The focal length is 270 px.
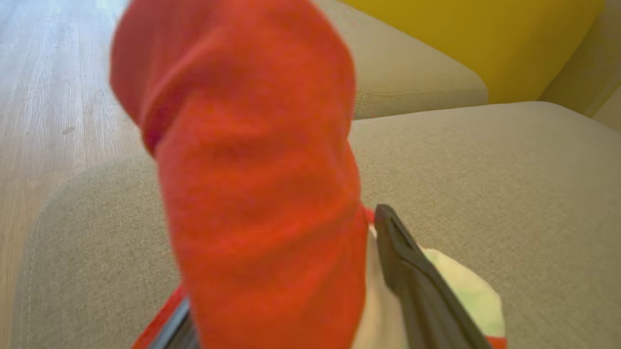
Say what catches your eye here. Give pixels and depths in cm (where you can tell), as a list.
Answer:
- yellow cushion (450,23): 90.3 cm
- blurred red garment (253,165)
- seat (515,192)

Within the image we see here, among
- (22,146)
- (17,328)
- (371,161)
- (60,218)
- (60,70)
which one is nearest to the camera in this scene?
(17,328)

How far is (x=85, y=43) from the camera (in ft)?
3.992

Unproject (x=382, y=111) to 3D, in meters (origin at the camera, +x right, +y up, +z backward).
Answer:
(0.144, 0.126, -0.538)

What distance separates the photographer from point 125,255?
16.8 centimetres

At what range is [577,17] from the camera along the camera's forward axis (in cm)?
68.0

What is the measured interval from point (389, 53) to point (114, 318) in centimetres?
69.9

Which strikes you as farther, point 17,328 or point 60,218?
point 60,218

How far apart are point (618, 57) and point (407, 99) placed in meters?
0.723

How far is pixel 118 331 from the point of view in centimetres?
13.9

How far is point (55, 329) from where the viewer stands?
0.469 ft

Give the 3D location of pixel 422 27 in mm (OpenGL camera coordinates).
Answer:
(416, 548, -980)

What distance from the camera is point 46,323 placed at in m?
0.147

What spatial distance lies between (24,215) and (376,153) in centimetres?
72.7

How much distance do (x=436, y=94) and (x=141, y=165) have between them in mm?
591

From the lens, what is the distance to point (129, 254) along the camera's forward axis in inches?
6.65

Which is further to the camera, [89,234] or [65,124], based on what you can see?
[65,124]

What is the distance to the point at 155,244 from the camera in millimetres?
175
